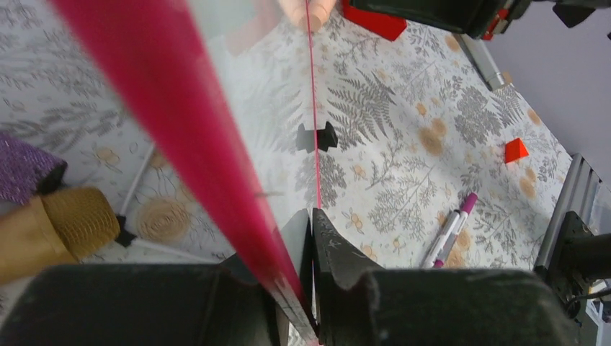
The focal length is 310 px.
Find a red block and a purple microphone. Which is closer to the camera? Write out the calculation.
Red block: at (387, 25), depth ≈ 48.1 cm
Purple microphone: at (32, 169), depth ≈ 19.1 cm
Comparison: 19.1 < 48.1
Closer: purple microphone
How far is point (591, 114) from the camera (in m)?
0.632
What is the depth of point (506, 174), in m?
0.510
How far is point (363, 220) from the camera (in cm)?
33.8
